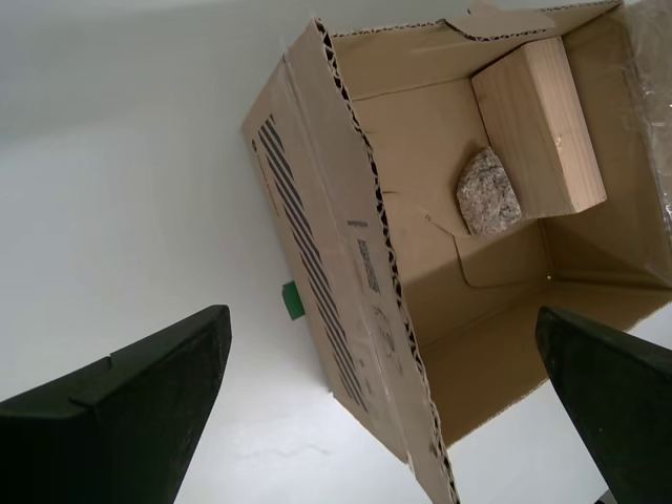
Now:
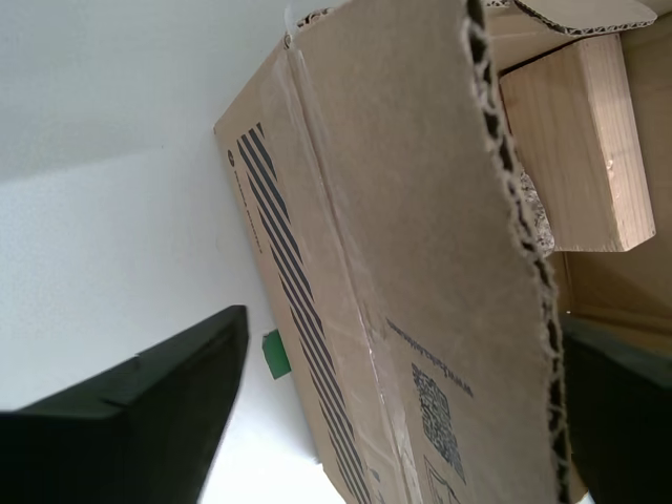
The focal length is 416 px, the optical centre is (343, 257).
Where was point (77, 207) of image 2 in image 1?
[146, 185]
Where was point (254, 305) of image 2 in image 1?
[275, 262]
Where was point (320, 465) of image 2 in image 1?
[331, 393]
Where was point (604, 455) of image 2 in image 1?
on the gripper
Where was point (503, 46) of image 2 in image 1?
[457, 53]
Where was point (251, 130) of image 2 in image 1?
[266, 121]
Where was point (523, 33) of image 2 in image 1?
[466, 42]
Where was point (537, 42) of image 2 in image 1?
[485, 48]
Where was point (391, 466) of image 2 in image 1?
[367, 346]
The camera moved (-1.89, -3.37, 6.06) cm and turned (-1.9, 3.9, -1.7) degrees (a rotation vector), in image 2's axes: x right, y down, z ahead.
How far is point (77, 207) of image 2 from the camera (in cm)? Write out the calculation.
In image 1: (146, 185)
Lens distortion: small
Corrected for the turn = (146, 185) rotated by (1.9, -3.9, 1.7) degrees = (111, 161)
Parallax in y = 161 - 207 = -46 px
Pixels from centre = 161 - 257 = -96 px
Depth = (focal length × move down - pixels from centre × move ahead) / parallax = (416 × (-3.37) - (-96) × 6.06) / (-46) = (-1401.92 - (-581.76)) / (-46) = -820.16 / (-46) = 17.8 cm
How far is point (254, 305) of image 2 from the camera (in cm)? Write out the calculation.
In image 1: (275, 262)
Lens distortion: small
Corrected for the turn = (275, 262) rotated by (1.9, -3.9, 1.7) degrees = (246, 246)
Parallax in y = 246 - 305 = -59 px
Pixels from centre = 246 - 257 = -11 px
Depth = (focal length × move down - pixels from centre × move ahead) / parallax = (416 × (-3.37) - (-11) × 6.06) / (-59) = (-1401.92 - (-66.66)) / (-59) = -1335.26 / (-59) = 22.6 cm
